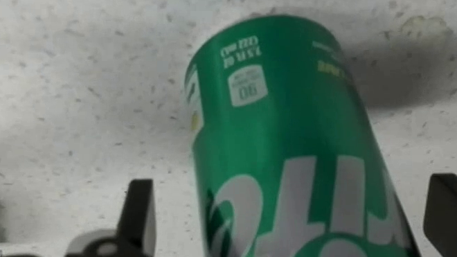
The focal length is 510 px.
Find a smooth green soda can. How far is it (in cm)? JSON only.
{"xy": [309, 243], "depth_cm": 11.8}
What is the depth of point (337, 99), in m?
0.15
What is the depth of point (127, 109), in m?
0.20
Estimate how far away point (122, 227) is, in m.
0.13
